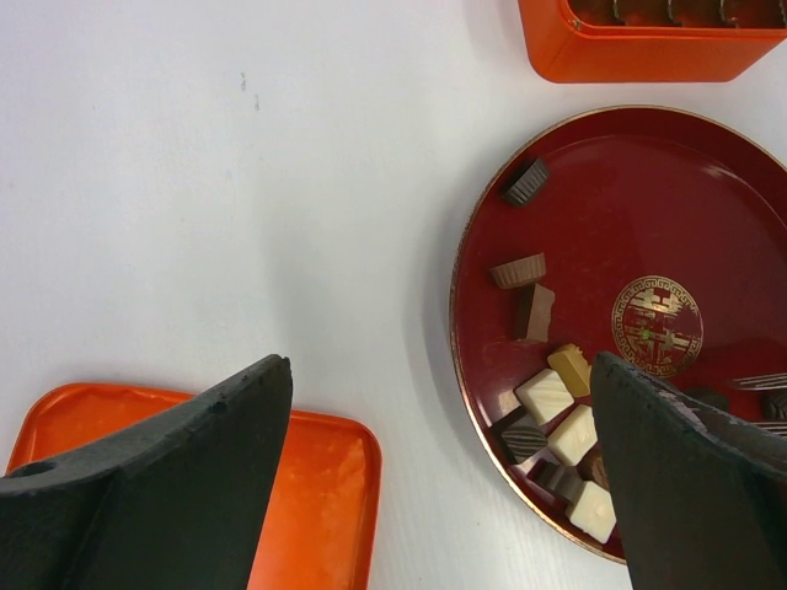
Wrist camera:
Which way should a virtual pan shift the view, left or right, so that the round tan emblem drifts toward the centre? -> right
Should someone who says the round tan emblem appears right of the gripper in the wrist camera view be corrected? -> no
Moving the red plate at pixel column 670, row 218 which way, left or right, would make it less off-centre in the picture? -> left
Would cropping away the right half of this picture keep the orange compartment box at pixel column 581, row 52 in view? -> no
